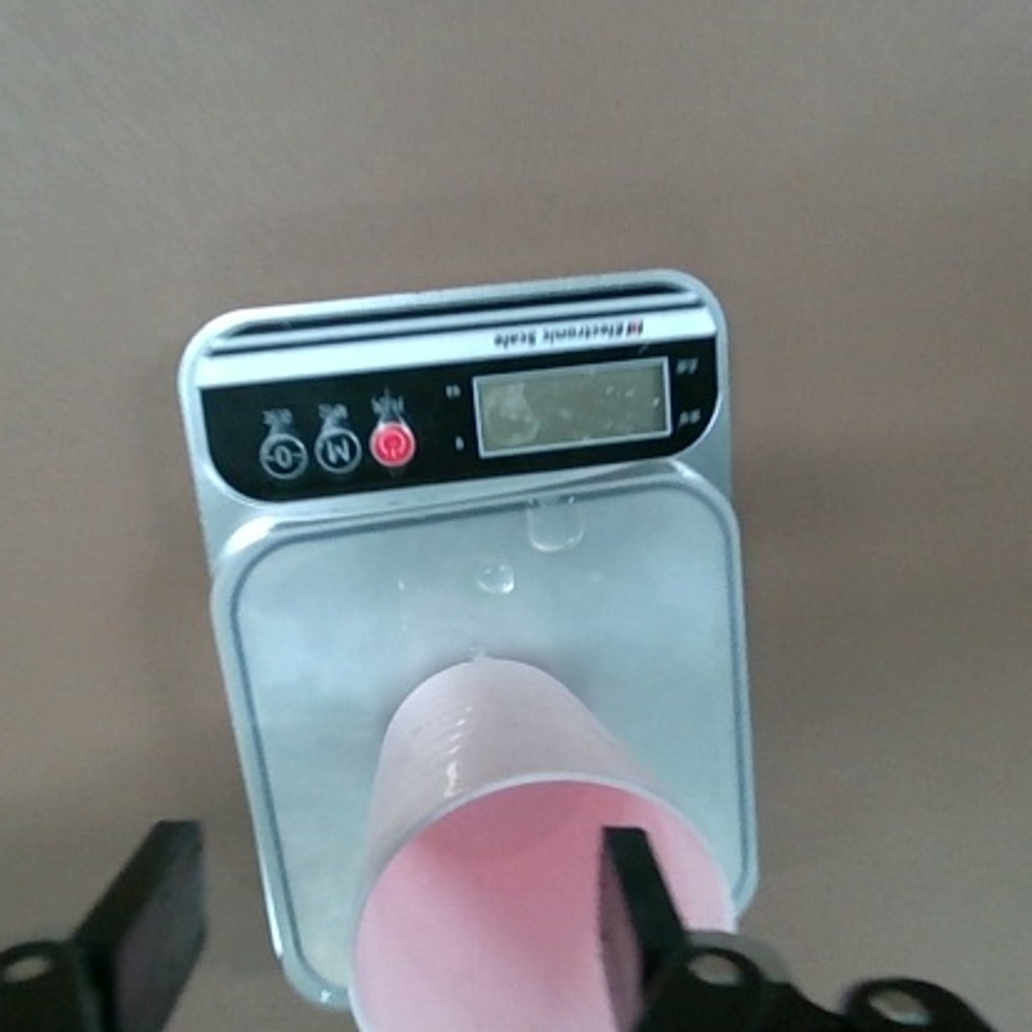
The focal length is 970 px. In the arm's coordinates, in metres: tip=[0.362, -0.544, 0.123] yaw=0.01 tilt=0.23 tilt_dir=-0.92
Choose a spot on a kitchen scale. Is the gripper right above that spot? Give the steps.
Kitchen scale: pixel (479, 572)
Where the gripper would land: (395, 830)
Gap right in the image ~ 0.029 m
Gap up in the image ~ 0.018 m
Image right, in the arm's axes = (cos(yaw), sin(yaw)) = (cos(0.01), sin(0.01)) = (1.000, 0.010)
Image up, in the arm's axes = (-sin(yaw), cos(yaw)) = (-0.010, 1.000)
Move = gap right * image right + gap up * image up = 0.029 * (1.000, 0.010) + 0.018 * (-0.010, 1.000) = (0.029, 0.018) m
New position = tip + move = (0.362, -0.544) + (0.029, 0.018) = (0.391, -0.526) m
Length of the move = sqrt(0.029**2 + 0.018**2) = 0.034 m
Lined up (within 0.02 m)? 0.034 >= 0.02, so no
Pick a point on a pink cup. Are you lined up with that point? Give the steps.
Pink cup: pixel (517, 896)
Where the gripper would land: (395, 830)
Gap right in the image ~ 0.030 m
Gap up in the image ~ -0.047 m
Image right, in the arm's axes = (cos(yaw), sin(yaw)) = (cos(0.01), sin(0.01)) = (1.000, 0.010)
Image up, in the arm's axes = (-sin(yaw), cos(yaw)) = (-0.010, 1.000)
Move = gap right * image right + gap up * image up = 0.030 * (1.000, 0.010) + (-0.047) * (-0.010, 1.000) = (0.030, -0.047) m
New position = tip + move = (0.362, -0.544) + (0.030, -0.047) = (0.392, -0.591) m
Length of the move = sqrt(0.030**2 + (-0.047)**2) = 0.056 m
Lined up (within 0.02 m)? 0.056 >= 0.02, so no
